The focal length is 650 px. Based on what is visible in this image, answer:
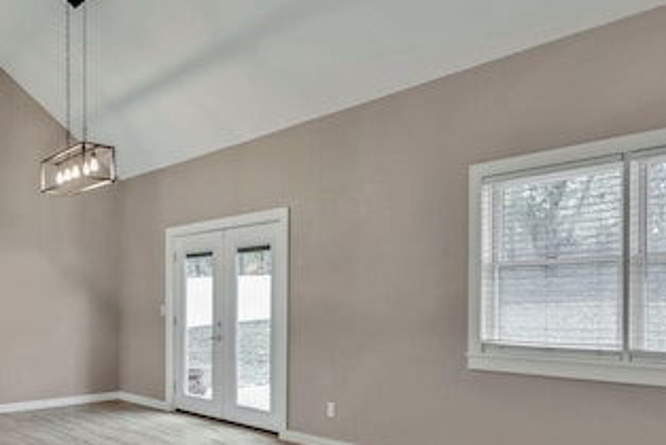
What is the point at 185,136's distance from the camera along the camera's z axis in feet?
22.3

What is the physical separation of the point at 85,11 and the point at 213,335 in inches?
130

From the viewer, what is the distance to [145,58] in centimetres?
601

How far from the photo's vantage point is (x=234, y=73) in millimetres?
5752

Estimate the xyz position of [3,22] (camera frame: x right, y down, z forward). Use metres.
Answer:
(-3.33, -2.01, 6.47)

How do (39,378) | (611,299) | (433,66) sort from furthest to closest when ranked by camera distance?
(39,378) → (433,66) → (611,299)

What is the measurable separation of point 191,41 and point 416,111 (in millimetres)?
1984

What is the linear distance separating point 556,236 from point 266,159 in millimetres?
2877

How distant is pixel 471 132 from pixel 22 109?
5.16 m

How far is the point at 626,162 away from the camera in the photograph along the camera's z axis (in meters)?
4.05

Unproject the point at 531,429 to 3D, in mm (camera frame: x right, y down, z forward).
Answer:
(1242, 1328, 4234)

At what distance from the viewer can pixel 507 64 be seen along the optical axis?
4.65 metres

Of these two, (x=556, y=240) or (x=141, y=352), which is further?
(x=141, y=352)

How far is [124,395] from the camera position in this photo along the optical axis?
25.1 ft

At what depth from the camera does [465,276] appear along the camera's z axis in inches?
184

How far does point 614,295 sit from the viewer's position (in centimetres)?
404

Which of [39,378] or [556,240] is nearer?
[556,240]

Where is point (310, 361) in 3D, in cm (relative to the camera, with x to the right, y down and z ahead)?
(-21, 122, 563)

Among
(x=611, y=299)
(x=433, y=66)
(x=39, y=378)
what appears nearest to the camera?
(x=611, y=299)

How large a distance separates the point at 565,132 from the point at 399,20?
1309 mm

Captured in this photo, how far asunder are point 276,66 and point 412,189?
1.53 metres

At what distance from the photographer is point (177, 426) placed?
6111 mm
